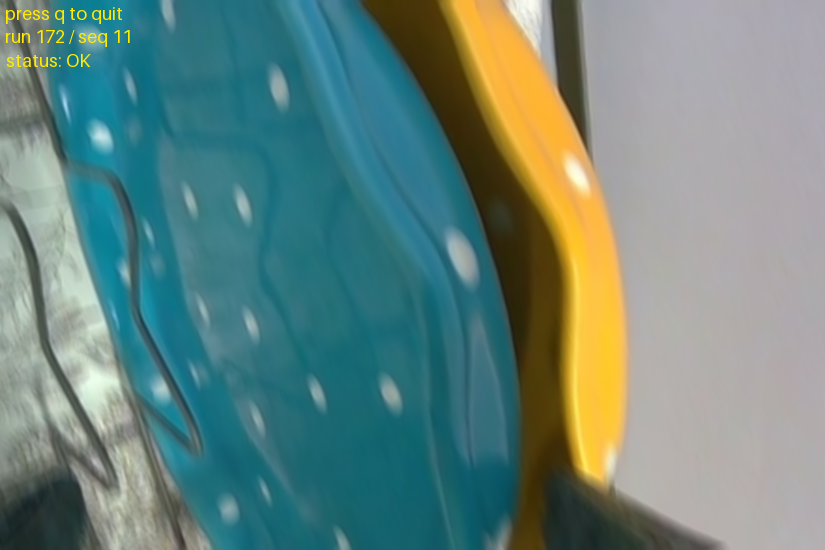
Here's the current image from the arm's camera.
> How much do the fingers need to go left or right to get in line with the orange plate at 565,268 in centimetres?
right: 4 cm
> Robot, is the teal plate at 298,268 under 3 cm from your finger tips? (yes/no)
no
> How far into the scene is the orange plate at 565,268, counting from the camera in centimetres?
around 13 cm
